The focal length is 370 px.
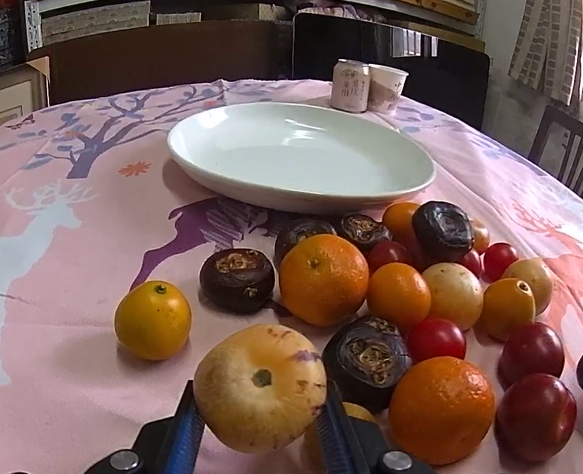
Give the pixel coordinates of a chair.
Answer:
(582, 165)

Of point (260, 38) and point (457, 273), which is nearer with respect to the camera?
point (457, 273)

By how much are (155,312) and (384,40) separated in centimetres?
144.8

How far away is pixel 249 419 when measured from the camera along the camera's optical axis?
3.53 inches

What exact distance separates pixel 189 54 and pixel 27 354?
49.74 inches

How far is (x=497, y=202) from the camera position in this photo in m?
0.362

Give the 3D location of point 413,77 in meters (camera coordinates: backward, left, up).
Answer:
(-1.378, -0.508, 0.679)

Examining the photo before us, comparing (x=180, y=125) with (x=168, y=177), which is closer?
(x=168, y=177)

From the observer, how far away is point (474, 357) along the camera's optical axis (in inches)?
7.08

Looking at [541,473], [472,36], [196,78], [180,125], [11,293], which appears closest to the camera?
[541,473]

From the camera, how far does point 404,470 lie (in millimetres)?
68

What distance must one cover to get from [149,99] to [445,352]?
62.7cm

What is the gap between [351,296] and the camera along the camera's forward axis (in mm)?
176

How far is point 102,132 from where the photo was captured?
44.8 centimetres

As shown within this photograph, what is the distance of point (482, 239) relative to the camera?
25.3 cm

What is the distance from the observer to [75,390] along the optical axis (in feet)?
0.445

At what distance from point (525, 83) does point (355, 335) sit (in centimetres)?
171.1

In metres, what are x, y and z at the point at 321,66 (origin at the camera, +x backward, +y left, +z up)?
(-1.256, -0.120, 0.636)

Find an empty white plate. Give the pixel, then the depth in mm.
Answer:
[301,156], 384 mm
